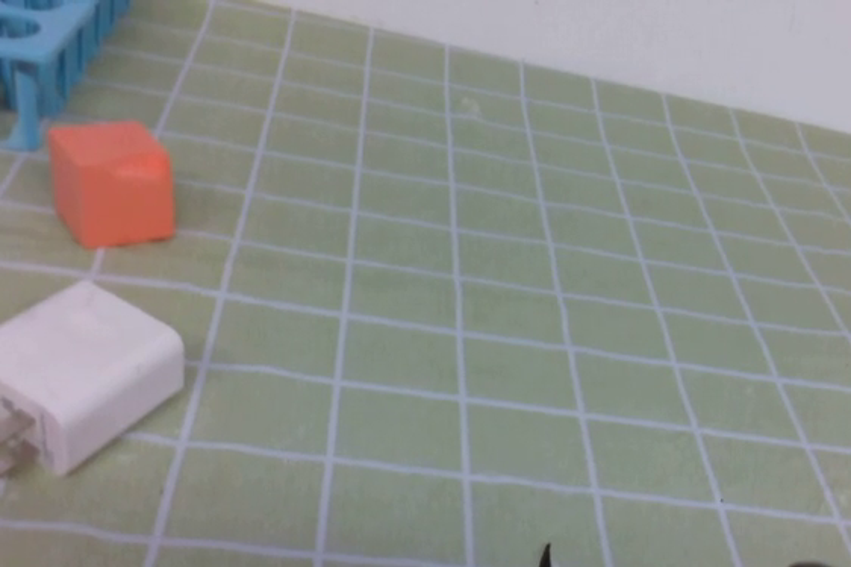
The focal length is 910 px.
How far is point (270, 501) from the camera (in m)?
0.30
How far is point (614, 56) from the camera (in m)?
0.60
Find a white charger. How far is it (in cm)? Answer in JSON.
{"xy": [85, 379], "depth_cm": 28.2}
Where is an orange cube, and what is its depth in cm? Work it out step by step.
Location: (109, 181)
Edges: (107, 123), (119, 244)
Apparent size = sqrt((119 - 107)**2 + (244 - 123)**2) = 122 px
Physical size ~ 4.9 cm
Depth = focal length * physical size / apparent size = 910 * 4.9 / 122 = 36.5 cm
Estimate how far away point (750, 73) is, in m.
0.61
